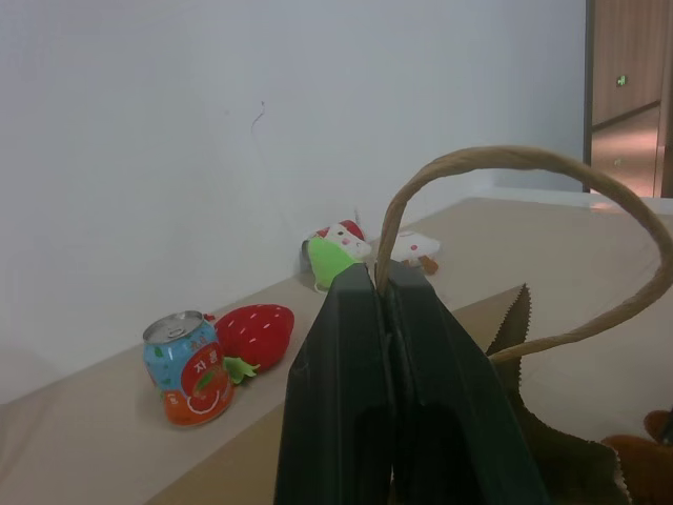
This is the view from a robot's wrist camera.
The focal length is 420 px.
Which is farther out, point (x=64, y=374) or point (x=243, y=297)?
point (x=243, y=297)
Check whether the distance from the camera to point (x=169, y=416) exceeds 60 centimeters. Write 1 for yes and 0 for no.
0
Can you tell how far point (x=429, y=267) is from the camera (centimeters)?
About 57.6 centimeters from the camera.
Point (x=264, y=233) is how far from the camera (centimeters)?
I'd say 61.6 centimeters.
For this image, determine the depth of point (x=358, y=256). Use centimeters.
Approximately 57.7 centimeters.
